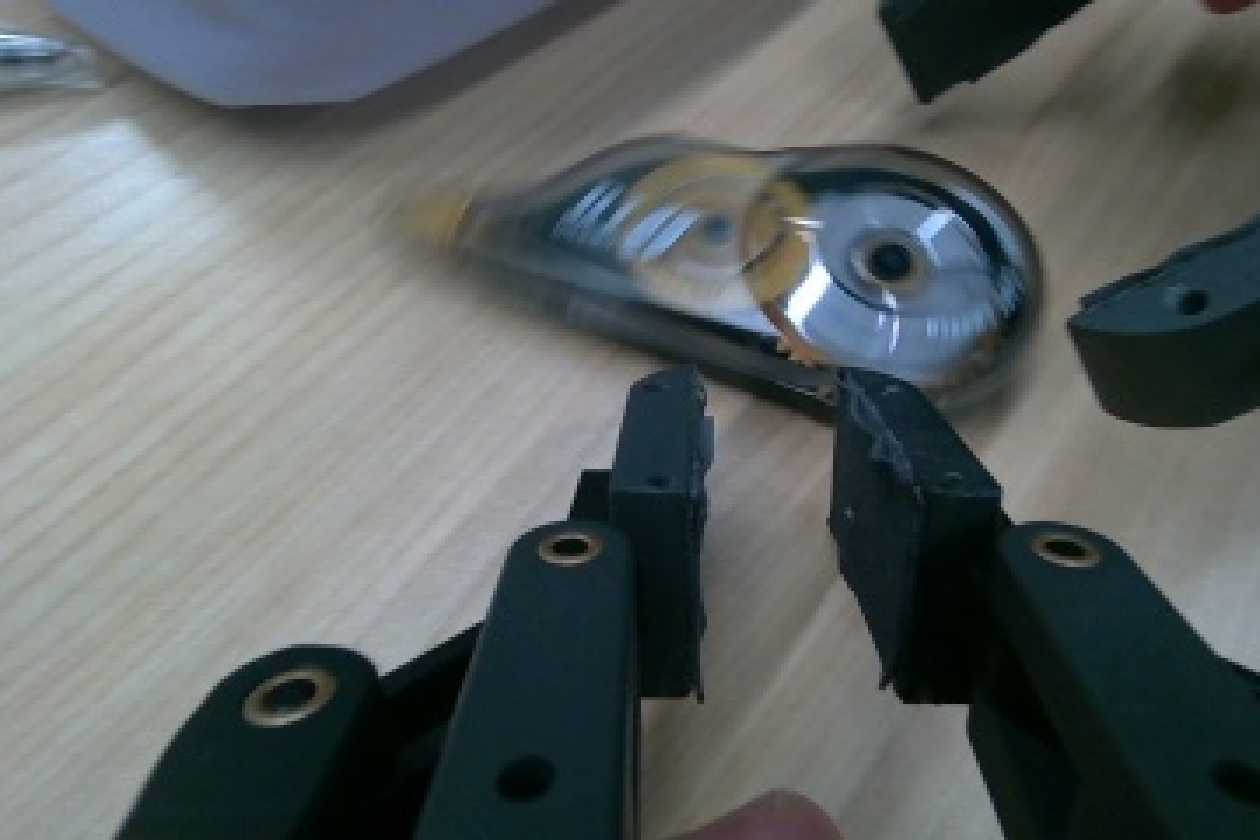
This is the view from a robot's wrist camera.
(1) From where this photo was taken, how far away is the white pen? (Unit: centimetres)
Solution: It's roughly 13.2 cm from the lens.
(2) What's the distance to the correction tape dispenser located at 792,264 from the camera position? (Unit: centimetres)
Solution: I'd say 11.6 cm.
